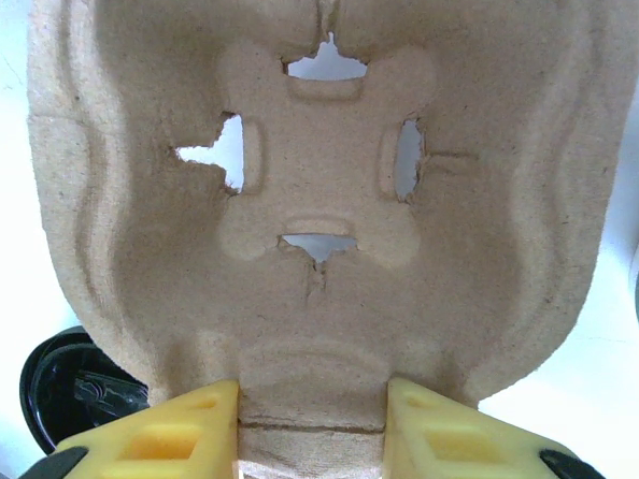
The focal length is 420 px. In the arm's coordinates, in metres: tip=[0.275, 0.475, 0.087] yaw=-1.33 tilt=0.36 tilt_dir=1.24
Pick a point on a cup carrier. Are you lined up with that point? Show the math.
Cup carrier: at (320, 188)
Going straight down, the gripper lands at: (312, 403)
Error right in the picture ≈ -0.006 m
Error up in the picture ≈ 0.045 m
Picture right, in the arm's axes = (cos(yaw), sin(yaw)) = (cos(-1.33), sin(-1.33)) = (0.238, -0.971)
Picture up, in the arm's axes = (-sin(yaw), cos(yaw)) = (0.971, 0.238)
Move = error right × picture right + error up × picture up = -0.006 × (0.238, -0.971) + 0.045 × (0.971, 0.238) = (0.042, 0.017) m
Target = tip + move = (0.275, 0.475) + (0.042, 0.017) = (0.317, 0.492) m
Distance to move = √(0.042² + 0.017²) = 0.045 m
Lined up (within 0.02 m)? 0.045 ≥ 0.02, so no
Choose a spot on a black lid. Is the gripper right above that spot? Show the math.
Black lid: at (73, 387)
Going straight down, the gripper lands at: (312, 403)
Error right in the picture ≈ -0.133 m
Error up in the picture ≈ -0.057 m (measured in the arm's xy plane; from this camera angle, the point appears above the landing spot)
Picture right, in the arm's axes = (cos(yaw), sin(yaw)) = (cos(-1.33), sin(-1.33)) = (0.238, -0.971)
Picture up, in the arm's axes = (-sin(yaw), cos(yaw)) = (0.971, 0.238)
Move = error right × picture right + error up × picture up = -0.133 × (0.238, -0.971) + (-0.057) × (0.971, 0.238) = (-0.087, 0.116) m
Target = tip + move = (0.275, 0.475) + (-0.087, 0.116) = (0.188, 0.591) m
Distance to move = √((-0.087)² + 0.116²) = 0.145 m
Lined up (within 0.02 m)? 0.145 ≥ 0.02, so no
